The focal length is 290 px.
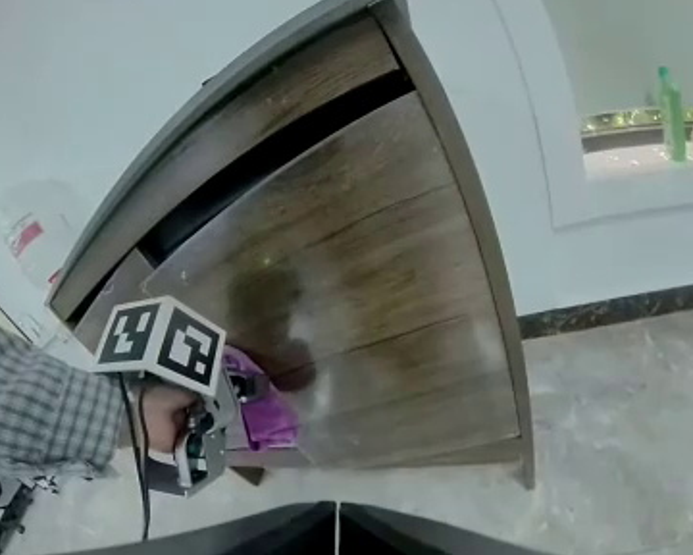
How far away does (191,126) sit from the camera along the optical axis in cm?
26.6

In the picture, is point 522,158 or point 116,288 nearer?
point 116,288

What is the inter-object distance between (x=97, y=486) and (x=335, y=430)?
76.80 inches

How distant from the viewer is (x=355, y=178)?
25.8 centimetres

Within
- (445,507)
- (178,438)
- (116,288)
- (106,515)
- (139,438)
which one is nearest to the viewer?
(139,438)

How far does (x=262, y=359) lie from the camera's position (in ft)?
1.199

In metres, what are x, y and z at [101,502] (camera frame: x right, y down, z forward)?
(-1.415, 1.165, 0.992)

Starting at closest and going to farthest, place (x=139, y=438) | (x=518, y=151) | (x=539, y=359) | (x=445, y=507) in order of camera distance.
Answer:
(x=139, y=438) → (x=445, y=507) → (x=518, y=151) → (x=539, y=359)

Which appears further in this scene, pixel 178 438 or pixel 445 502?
pixel 445 502

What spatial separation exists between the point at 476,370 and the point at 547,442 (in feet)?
1.436

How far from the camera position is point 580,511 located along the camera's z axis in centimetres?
35.7

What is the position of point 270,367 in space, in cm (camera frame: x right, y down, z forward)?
(-10.4, 11.8, 37.2)

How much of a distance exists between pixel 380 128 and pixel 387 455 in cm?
46.7

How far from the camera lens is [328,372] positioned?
1.179 ft

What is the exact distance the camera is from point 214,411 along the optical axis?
0.215 m

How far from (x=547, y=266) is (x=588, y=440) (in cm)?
44.7

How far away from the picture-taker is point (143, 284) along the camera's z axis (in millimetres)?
335

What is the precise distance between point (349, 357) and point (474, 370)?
15.5 cm

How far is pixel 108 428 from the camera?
0.517 feet

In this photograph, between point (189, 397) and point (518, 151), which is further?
point (518, 151)

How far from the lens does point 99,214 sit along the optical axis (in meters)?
0.331

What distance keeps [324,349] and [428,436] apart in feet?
0.735

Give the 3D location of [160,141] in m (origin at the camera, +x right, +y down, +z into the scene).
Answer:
(-0.182, -0.147, 0.267)
